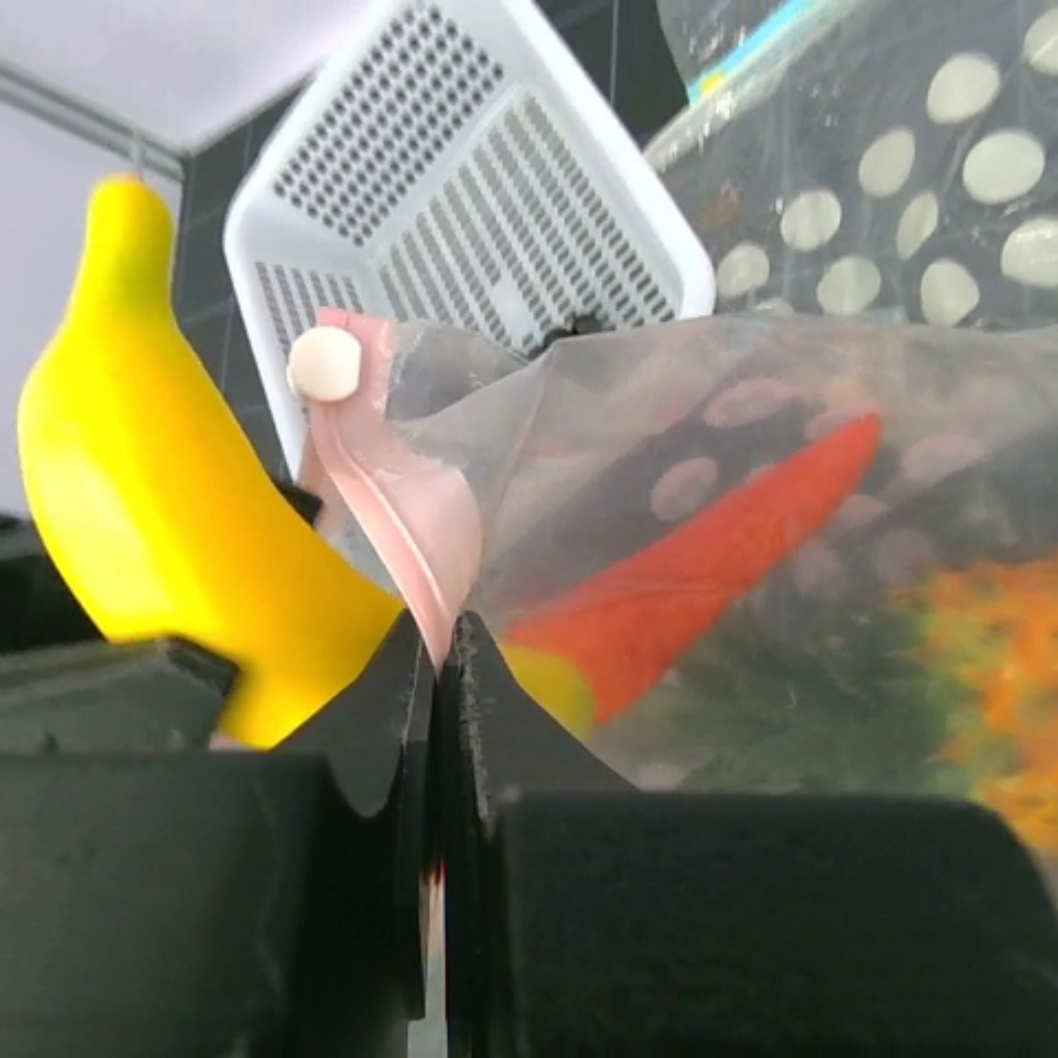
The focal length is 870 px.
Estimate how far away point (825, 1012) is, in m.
0.029
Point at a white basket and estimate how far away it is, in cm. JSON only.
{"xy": [455, 177], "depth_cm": 60.9}
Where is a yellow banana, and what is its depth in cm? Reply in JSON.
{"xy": [170, 534], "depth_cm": 12.7}
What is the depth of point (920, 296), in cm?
38.1
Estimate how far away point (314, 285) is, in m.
0.625
